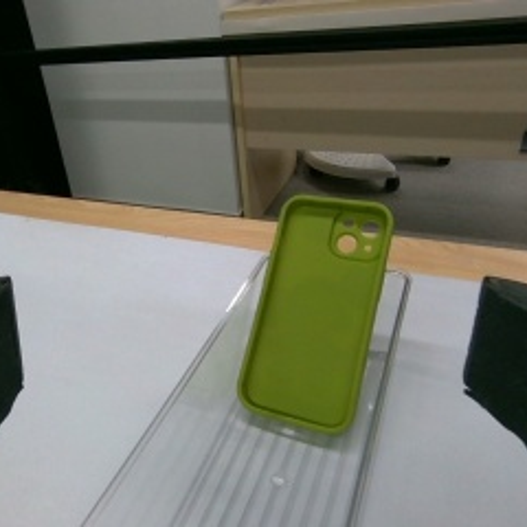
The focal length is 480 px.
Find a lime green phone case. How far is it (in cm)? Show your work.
Position in the image: (323, 279)
Endpoints: (291, 422), (340, 201)
Apparent span = sqrt((340 - 291)**2 + (422 - 201)**2) = 226 px
Real span ~ 15.1 cm
Depth = focal length * real span / apparent span = 480 * 15.1 / 226 = 32.1 cm
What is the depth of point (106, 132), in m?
1.801
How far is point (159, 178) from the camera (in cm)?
181.2
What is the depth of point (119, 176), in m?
1.895
